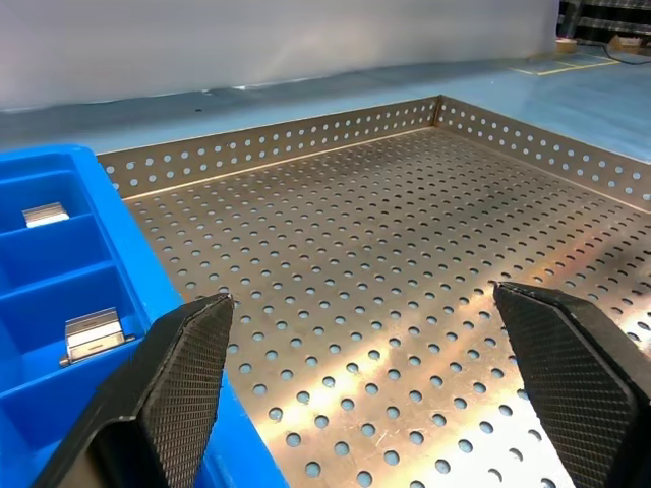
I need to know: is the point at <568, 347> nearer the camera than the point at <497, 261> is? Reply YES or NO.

YES

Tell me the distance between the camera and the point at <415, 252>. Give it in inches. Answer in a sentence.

Looking through the camera, the point at <415, 252> is about 11.7 inches away.

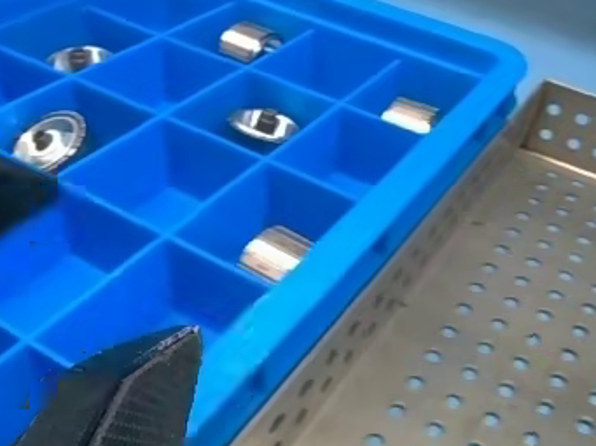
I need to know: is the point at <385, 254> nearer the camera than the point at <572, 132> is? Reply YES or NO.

YES

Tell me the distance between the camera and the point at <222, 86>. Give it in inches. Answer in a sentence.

Looking through the camera, the point at <222, 86> is about 12.8 inches away.

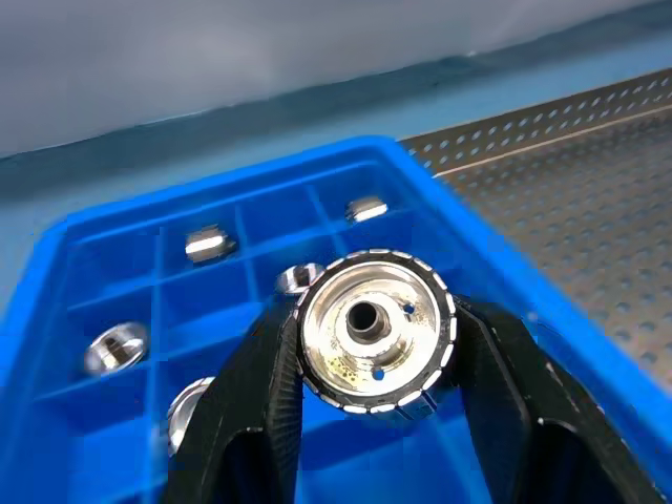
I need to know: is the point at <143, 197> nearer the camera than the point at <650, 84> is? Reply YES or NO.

YES

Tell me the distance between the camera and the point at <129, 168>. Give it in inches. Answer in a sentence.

Looking through the camera, the point at <129, 168> is about 16.5 inches away.

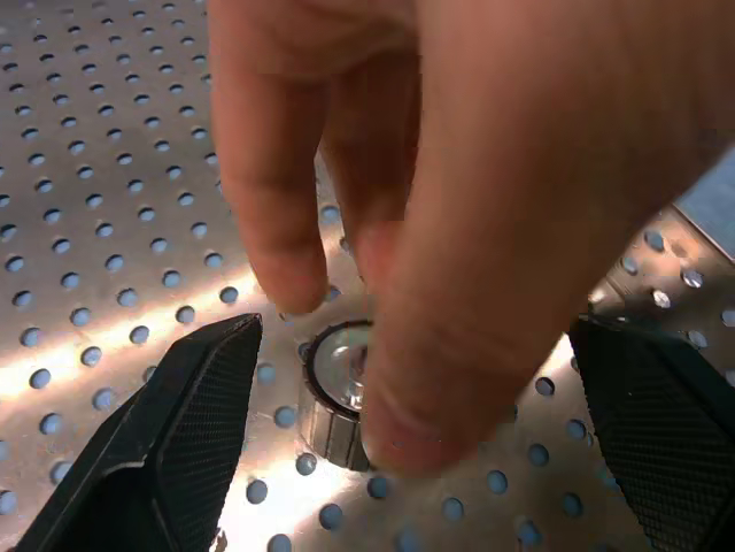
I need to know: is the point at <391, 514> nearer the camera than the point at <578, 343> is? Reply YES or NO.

NO

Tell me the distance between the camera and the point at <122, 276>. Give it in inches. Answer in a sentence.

Looking through the camera, the point at <122, 276> is about 6.9 inches away.

